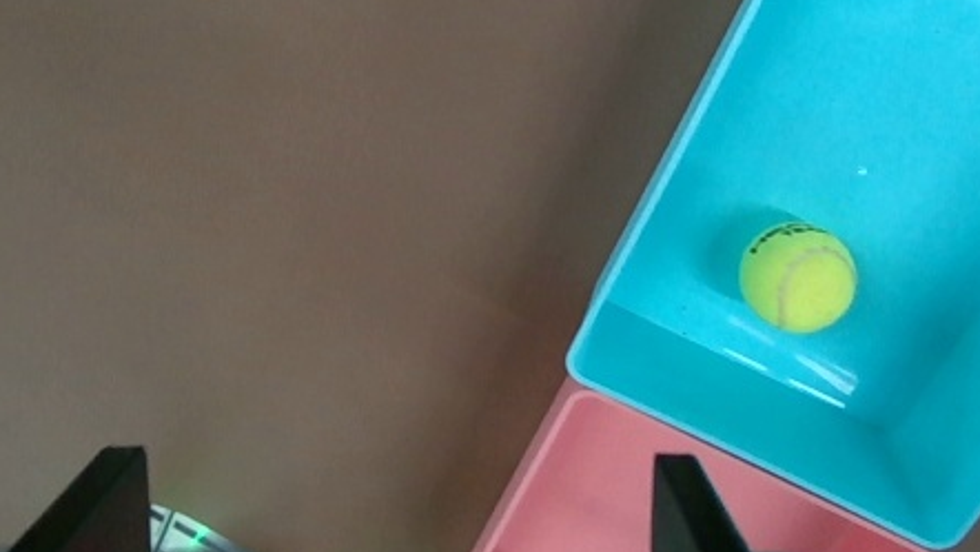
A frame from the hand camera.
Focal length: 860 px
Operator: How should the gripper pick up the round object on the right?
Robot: Come down from above with the fingers open, close them around its middle with a gentle squeeze, and lift it straight up past the surrounding walls.
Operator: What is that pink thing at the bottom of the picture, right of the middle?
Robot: It is a pink open-topped plastic bin, only partly in view.
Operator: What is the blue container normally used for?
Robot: Holding or sorting small items
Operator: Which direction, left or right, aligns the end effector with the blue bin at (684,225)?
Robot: right
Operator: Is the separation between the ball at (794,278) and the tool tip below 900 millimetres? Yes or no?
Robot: yes
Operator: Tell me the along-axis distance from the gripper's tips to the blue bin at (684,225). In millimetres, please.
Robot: roughly 395 millimetres
